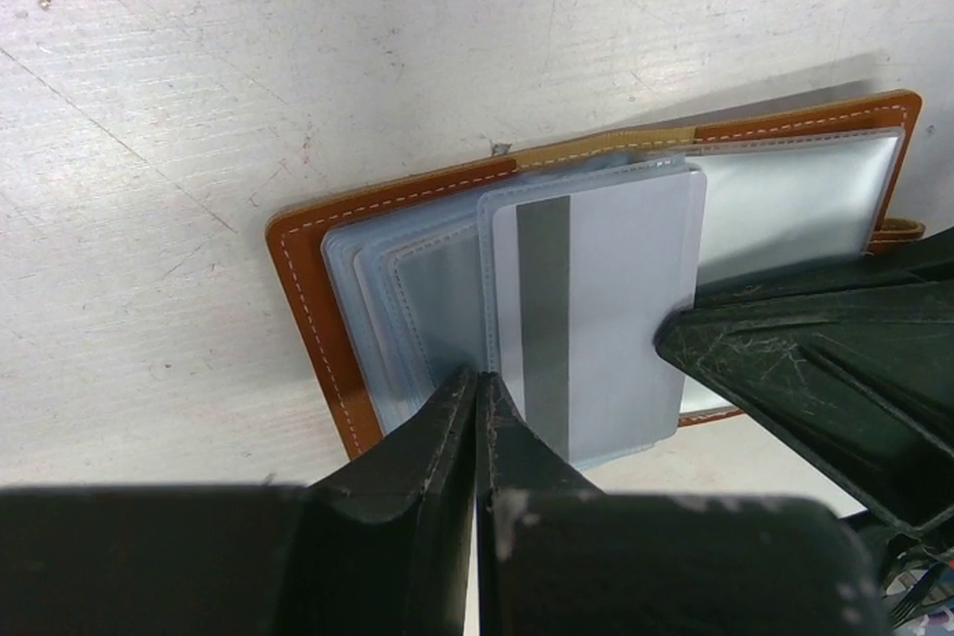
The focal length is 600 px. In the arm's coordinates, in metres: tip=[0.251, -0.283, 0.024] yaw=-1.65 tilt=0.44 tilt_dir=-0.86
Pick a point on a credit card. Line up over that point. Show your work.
Credit card: pixel (604, 307)
Spot straight below the gripper: (458, 343)
Error right in the picture: about 0.035 m
Error up in the picture: about 0.014 m
Picture right, in the arm's axes = (cos(yaw), sin(yaw)) = (cos(-1.65), sin(-1.65)) = (-0.079, -0.997)
Picture up, in the arm's axes = (-sin(yaw), cos(yaw)) = (0.997, -0.079)
Move = error right * picture right + error up * picture up = 0.035 * (-0.079, -0.997) + 0.014 * (0.997, -0.079) = (0.011, -0.036) m
Goal = tip + move = (0.251, -0.283) + (0.011, -0.036) = (0.262, -0.319) m
Length of the move = sqrt(0.011^2 + (-0.036)^2) = 0.038 m
Lined up already (within 0.02 m)? 0.038 >= 0.02, so no
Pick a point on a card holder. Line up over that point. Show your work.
Card holder: pixel (316, 293)
Spot straight below the gripper: (458, 343)
Error right in the picture: about -0.034 m
Error up in the picture: about 0.024 m
Picture right, in the arm's axes = (cos(yaw), sin(yaw)) = (cos(-1.65), sin(-1.65)) = (-0.079, -0.997)
Picture up, in the arm's axes = (-sin(yaw), cos(yaw)) = (0.997, -0.079)
Move = error right * picture right + error up * picture up = -0.034 * (-0.079, -0.997) + 0.024 * (0.997, -0.079) = (0.027, 0.032) m
Goal = tip + move = (0.251, -0.283) + (0.027, 0.032) = (0.278, -0.251) m
Length of the move = sqrt(0.027^2 + 0.032^2) = 0.042 m
Lined up already (within 0.02 m)? 0.042 >= 0.02, so no
